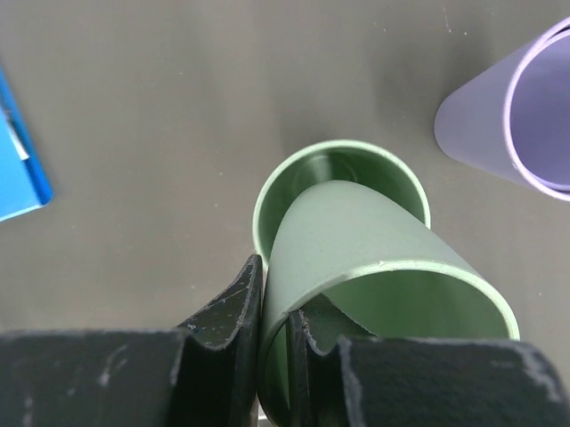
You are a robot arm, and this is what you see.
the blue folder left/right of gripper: Left
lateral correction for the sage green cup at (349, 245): Right
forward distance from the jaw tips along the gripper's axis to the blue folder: 12.9cm
